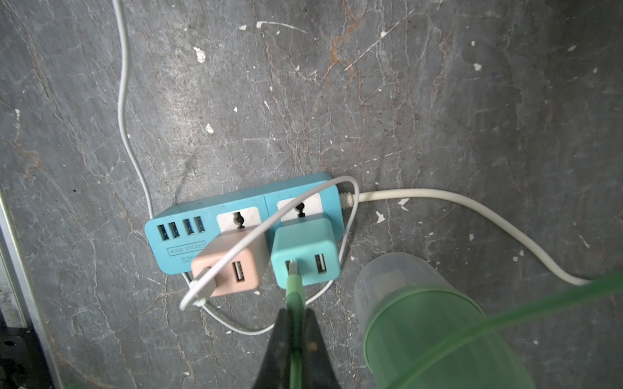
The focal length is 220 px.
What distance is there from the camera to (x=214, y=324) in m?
0.234

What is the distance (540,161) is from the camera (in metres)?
0.185

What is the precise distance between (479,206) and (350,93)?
0.148 m

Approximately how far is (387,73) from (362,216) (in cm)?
11.2

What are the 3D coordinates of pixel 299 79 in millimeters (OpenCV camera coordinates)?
(-1, -85, 172)

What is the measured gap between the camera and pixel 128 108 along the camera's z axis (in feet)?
0.586

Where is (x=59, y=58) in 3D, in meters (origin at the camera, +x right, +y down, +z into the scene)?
(-0.188, -0.100, 0.170)

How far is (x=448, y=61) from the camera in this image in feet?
0.549

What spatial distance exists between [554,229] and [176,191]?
1.142 ft

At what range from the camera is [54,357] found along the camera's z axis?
0.818 ft

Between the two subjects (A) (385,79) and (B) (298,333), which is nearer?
(B) (298,333)

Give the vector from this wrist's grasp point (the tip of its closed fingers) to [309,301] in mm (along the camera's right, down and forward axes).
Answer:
(9, 52, 129)

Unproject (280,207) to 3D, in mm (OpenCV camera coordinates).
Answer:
(-15, 9, 165)

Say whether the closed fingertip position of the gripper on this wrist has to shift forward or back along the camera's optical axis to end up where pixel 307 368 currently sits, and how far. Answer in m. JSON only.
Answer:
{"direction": "back", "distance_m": 0.033}

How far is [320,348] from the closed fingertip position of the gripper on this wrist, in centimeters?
2.8

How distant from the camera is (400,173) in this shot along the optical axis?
0.623ft

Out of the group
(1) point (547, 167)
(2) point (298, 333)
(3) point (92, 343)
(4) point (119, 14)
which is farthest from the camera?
(3) point (92, 343)

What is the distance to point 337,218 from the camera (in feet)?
0.546

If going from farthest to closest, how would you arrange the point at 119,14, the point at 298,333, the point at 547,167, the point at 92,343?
the point at 92,343 > the point at 547,167 > the point at 119,14 > the point at 298,333

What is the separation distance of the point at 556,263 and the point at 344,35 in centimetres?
28.0

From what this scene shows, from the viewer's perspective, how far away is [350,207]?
0.197 m

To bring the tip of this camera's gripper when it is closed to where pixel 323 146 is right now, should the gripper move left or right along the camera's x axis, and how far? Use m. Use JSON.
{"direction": "right", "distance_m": 0.019}

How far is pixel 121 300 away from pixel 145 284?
35mm

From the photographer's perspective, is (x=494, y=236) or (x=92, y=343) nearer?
(x=494, y=236)

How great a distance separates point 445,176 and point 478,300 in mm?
131

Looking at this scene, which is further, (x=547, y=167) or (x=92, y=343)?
(x=92, y=343)

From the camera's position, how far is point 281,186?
175 mm
